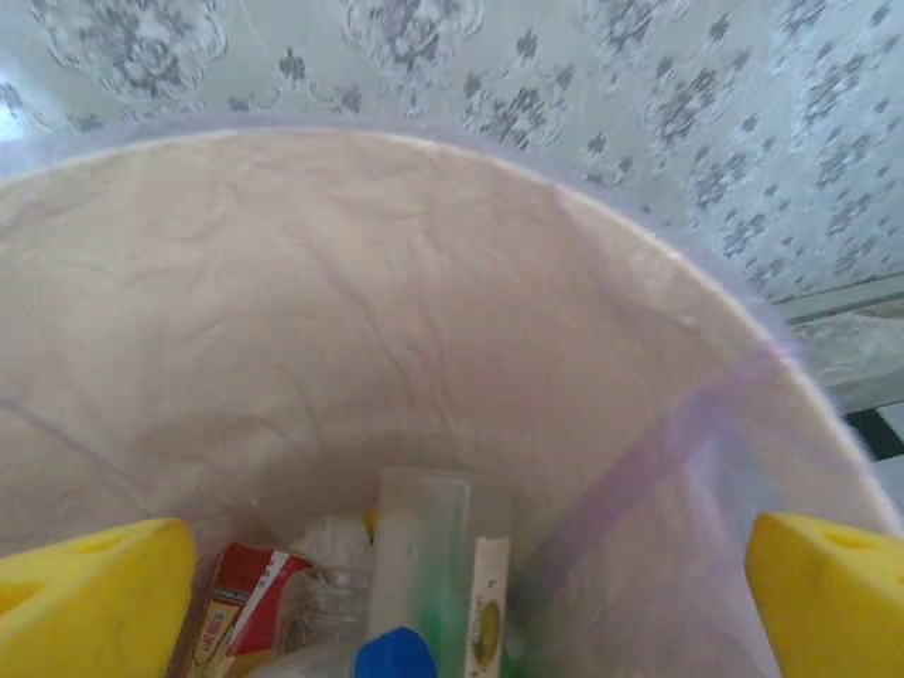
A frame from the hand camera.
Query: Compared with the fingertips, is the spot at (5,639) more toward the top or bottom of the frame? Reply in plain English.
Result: The spot at (5,639) is nearer the bottom of the frame than the fingertips.
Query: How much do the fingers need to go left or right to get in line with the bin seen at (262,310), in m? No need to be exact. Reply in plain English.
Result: 0.08 metres to the left, roughly.
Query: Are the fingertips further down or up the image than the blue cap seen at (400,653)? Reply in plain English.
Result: In the image, the fingertips appear further up.
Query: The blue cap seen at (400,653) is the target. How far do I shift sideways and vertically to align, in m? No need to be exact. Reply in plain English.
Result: About 0.03 metres to the left and 0.13 metres down.
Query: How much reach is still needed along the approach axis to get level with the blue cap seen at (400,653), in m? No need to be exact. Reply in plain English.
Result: I'd say 0.07 metres.
